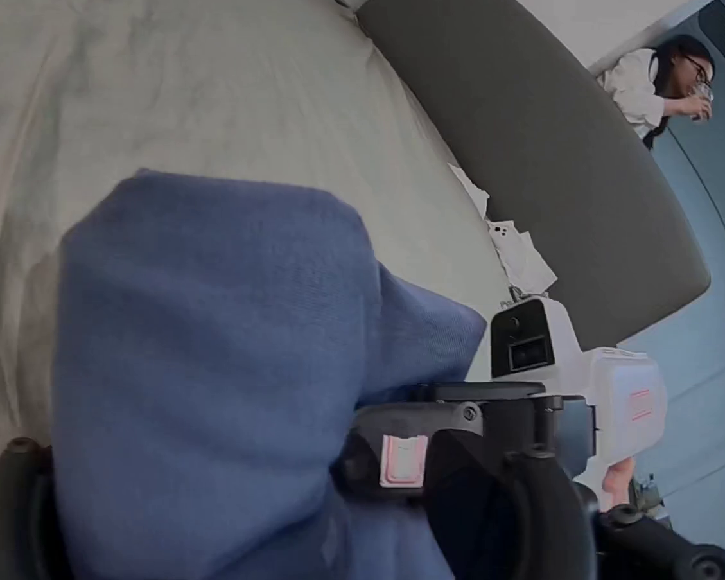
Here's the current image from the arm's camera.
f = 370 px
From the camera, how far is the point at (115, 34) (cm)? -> 13.7 cm
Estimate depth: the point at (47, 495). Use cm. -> 5.0 cm
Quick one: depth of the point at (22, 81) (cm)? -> 8.4 cm
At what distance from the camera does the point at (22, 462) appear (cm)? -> 5.2 cm
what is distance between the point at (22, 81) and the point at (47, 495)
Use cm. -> 15.2 cm
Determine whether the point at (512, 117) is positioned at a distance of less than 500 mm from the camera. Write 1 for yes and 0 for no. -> 0
